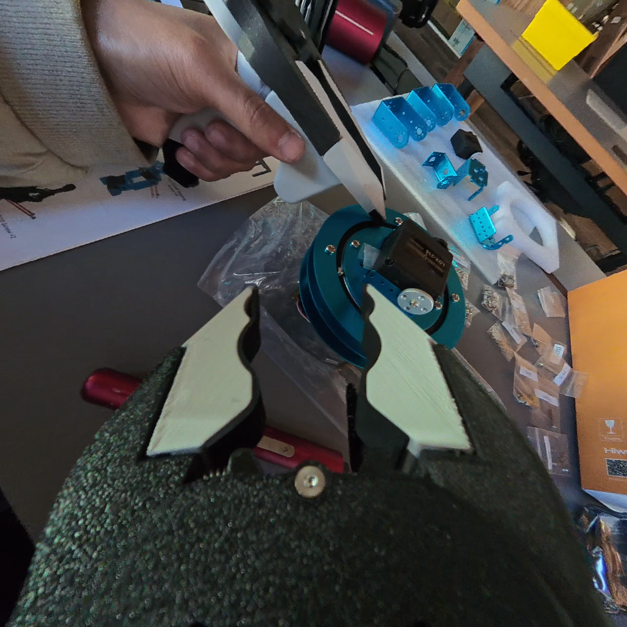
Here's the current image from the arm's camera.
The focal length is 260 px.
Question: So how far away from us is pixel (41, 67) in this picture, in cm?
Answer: 13.0 cm.

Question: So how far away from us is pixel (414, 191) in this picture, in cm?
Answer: 35.2 cm.

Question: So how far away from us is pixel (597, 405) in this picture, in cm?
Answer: 29.2 cm.

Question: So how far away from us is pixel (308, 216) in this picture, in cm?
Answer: 26.7 cm.

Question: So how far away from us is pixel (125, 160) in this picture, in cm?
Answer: 17.8 cm.

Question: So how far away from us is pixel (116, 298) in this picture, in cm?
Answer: 17.9 cm.

